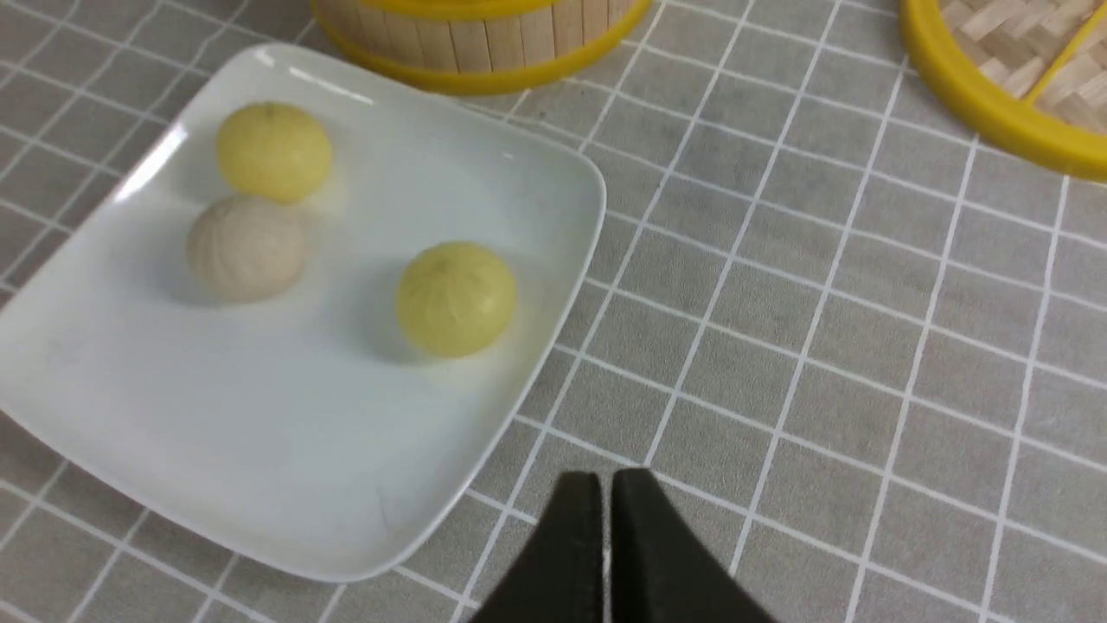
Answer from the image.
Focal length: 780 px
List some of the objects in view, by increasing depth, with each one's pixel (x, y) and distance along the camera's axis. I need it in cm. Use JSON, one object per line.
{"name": "yellow-green round fruit", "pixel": [454, 299], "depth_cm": 34.5}
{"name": "white plastic tray", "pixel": [297, 432], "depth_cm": 36.3}
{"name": "beige round fruit", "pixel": [241, 248], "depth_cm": 36.9}
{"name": "yellow-green round fruit", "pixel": [279, 152], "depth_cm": 39.0}
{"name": "yellow woven basket", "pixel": [1030, 76], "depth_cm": 42.7}

